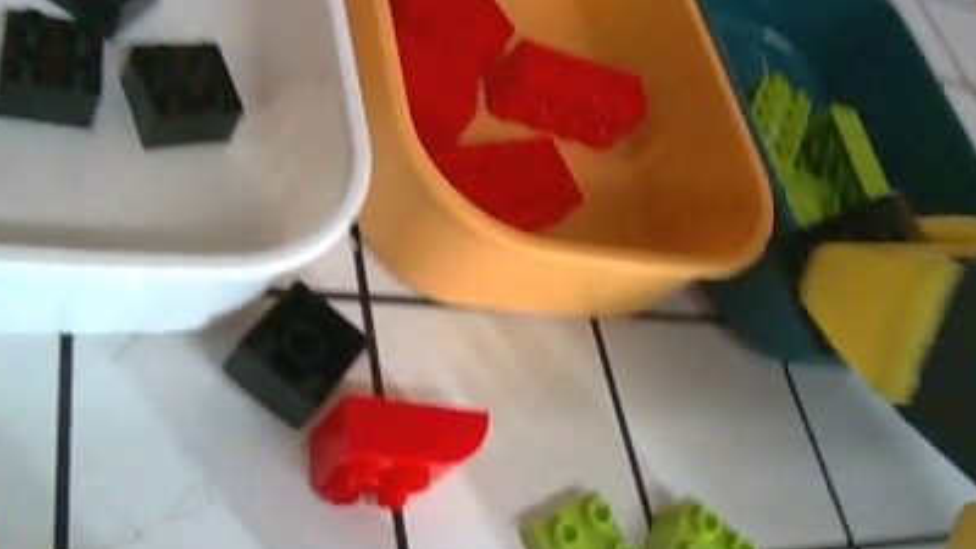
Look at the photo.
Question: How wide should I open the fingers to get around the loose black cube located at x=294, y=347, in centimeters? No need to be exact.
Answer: 4

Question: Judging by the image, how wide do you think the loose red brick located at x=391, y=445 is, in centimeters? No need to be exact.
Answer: 3

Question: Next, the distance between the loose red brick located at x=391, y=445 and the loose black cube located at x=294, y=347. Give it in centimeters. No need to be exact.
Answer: 4

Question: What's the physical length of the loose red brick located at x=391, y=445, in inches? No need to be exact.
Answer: 2

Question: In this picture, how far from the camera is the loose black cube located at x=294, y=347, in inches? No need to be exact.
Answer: 12

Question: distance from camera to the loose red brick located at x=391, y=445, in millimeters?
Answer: 279

